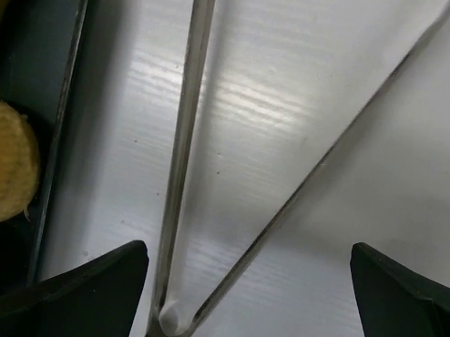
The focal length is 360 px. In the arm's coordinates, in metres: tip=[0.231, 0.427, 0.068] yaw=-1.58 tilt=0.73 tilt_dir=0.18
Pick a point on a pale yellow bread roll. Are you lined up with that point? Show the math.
Pale yellow bread roll: at (1, 166)
Going straight down, the gripper lands at: (265, 227)
Offset right in the picture ≈ -0.124 m
Offset up in the picture ≈ 0.034 m
Picture right, in the arm's axes = (cos(yaw), sin(yaw)) = (cos(-1.58), sin(-1.58)) = (-0.009, -1.000)
Picture up, in the arm's axes = (-sin(yaw), cos(yaw)) = (1.000, -0.009)
Move = offset right × picture right + offset up × picture up = -0.124 × (-0.009, -1.000) + 0.034 × (1.000, -0.009) = (0.035, 0.124) m
Target = tip + move = (0.231, 0.427) + (0.035, 0.124) = (0.266, 0.551) m
Length of the move = √(0.035² + 0.124²) = 0.129 m
Lined up (within 0.02 m)? 0.129 ≥ 0.02, so no
